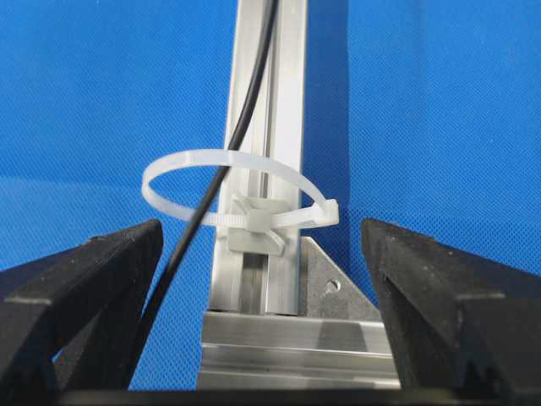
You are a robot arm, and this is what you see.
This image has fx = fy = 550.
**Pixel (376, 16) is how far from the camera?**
271 mm

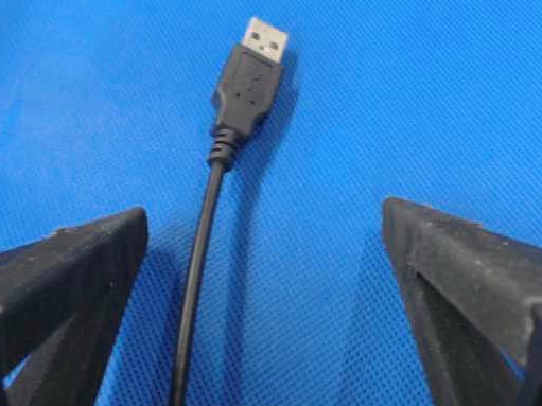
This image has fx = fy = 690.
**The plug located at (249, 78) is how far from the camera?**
173 mm

